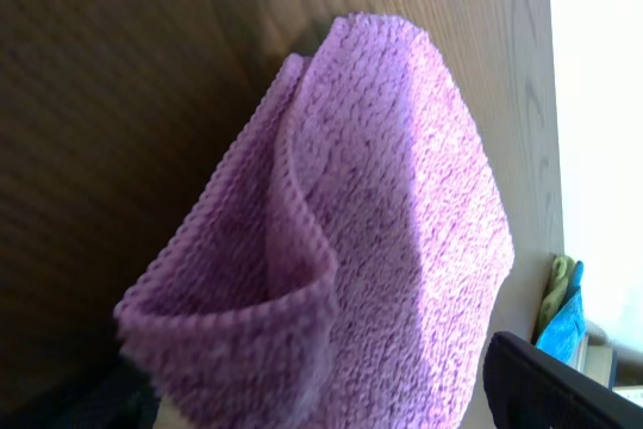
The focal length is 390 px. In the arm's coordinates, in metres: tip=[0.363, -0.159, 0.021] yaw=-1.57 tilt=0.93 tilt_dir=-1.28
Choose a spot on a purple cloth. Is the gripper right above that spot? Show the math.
Purple cloth: at (364, 355)
Where the gripper would land: (313, 352)
Gap right in the image ~ 0.013 m
Gap up in the image ~ -0.004 m
Image right, in the arm's axes = (cos(yaw), sin(yaw)) = (cos(-1.57), sin(-1.57)) = (0.001, -1.000)
Image up, in the arm's axes = (-sin(yaw), cos(yaw)) = (1.000, 0.001)
Move = gap right * image right + gap up * image up = 0.013 * (0.001, -1.000) + (-0.004) * (1.000, 0.001) = (-0.004, -0.013) m
Target = tip + move = (0.363, -0.159) + (-0.004, -0.013) = (0.359, -0.172) m
Length of the move = sqrt((-0.004)**2 + (-0.013)**2) = 0.014 m
Lined up (within 0.02 m)? 0.014 < 0.02, so yes
